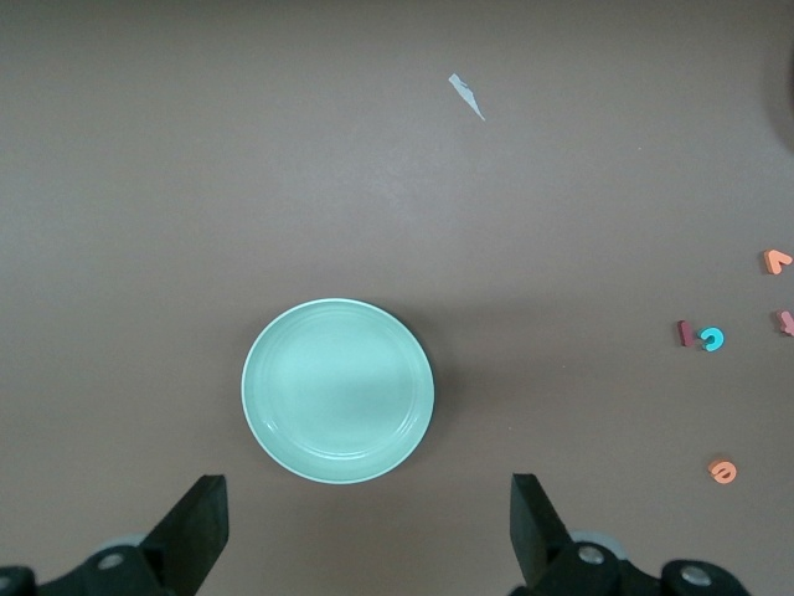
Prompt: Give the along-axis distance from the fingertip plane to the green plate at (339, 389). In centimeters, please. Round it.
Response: 34

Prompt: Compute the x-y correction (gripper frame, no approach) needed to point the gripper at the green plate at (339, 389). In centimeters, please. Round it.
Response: left: 6; down: 6

